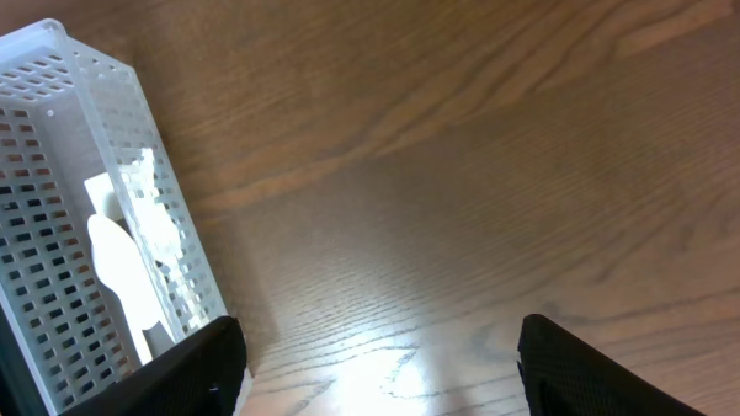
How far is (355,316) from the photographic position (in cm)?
37.5

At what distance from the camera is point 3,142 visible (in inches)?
13.05

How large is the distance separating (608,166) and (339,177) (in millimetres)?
236

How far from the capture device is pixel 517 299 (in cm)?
36.2

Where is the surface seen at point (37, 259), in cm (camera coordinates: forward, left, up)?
(32.9, 27.3, -4.2)

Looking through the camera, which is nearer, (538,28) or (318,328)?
(538,28)

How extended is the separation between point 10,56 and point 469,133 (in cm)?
35.4

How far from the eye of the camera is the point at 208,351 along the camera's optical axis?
7.8cm

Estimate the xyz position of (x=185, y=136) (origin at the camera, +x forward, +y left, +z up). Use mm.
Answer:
(365, 169, 66)

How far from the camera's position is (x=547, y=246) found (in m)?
0.35

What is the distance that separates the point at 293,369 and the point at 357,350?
66 millimetres

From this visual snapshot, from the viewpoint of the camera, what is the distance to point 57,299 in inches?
13.18

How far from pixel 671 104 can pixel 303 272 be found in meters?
0.35

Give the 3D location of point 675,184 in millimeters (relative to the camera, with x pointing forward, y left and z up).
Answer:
(340, -265, 21)

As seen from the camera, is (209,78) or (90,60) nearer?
(90,60)

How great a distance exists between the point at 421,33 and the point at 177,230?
0.27m

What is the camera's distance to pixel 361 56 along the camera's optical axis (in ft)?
1.13

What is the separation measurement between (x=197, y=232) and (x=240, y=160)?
79 mm

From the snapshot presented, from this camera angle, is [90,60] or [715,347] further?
[715,347]

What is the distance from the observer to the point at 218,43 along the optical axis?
1.156ft

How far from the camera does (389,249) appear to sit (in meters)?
0.36
